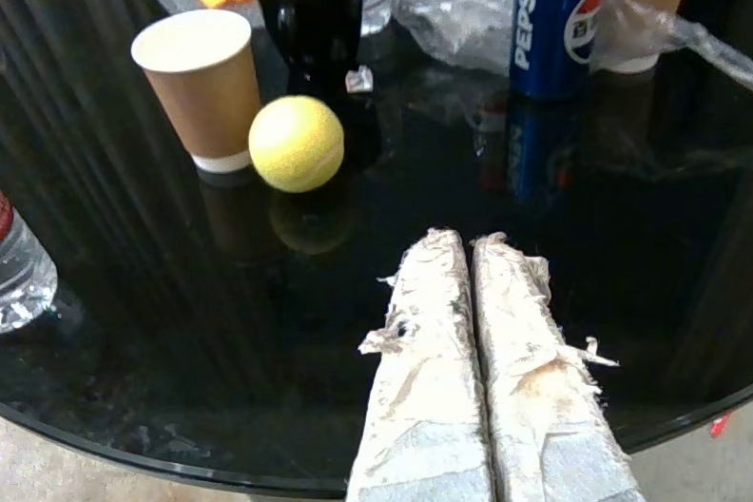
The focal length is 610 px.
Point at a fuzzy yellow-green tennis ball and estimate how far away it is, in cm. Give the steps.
Location: (295, 139)
Opposite edges: (296, 96), (296, 192)
Apparent size = 192 - 96 = 96 px
True size ≈ 6.5 cm
Depth = focal length × true size / apparent size = 610 × 6.5 / 96 = 41.3 cm
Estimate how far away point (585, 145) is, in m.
0.47
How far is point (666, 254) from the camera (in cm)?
39.5
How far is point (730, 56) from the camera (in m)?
0.46
